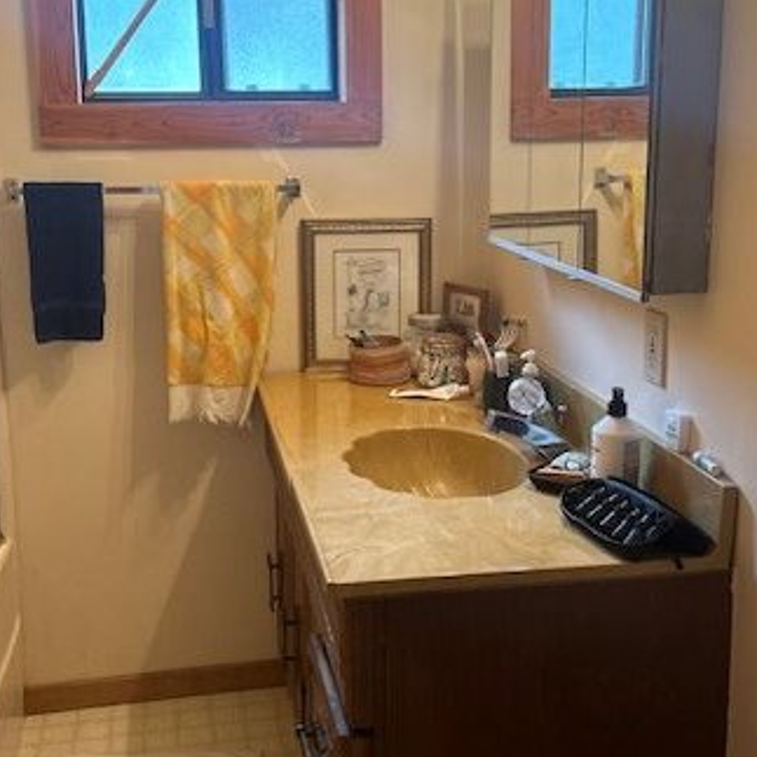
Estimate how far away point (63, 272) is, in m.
2.350
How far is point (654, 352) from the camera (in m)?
1.688
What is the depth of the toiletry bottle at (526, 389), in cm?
205.3
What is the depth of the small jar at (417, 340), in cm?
252.9
